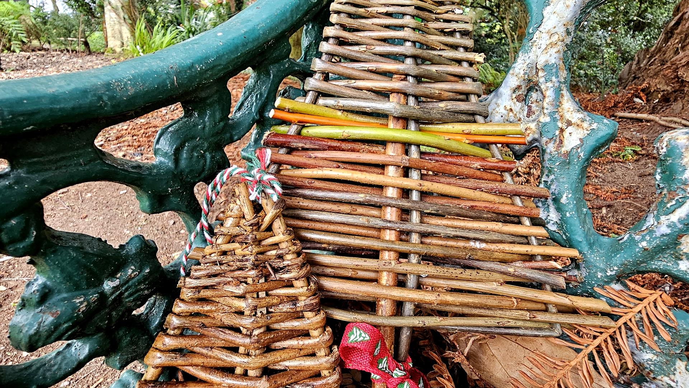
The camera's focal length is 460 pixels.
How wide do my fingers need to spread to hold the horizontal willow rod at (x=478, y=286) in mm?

8

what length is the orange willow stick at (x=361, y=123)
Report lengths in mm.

278

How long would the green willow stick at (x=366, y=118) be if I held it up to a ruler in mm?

275

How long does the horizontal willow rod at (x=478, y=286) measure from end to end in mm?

288

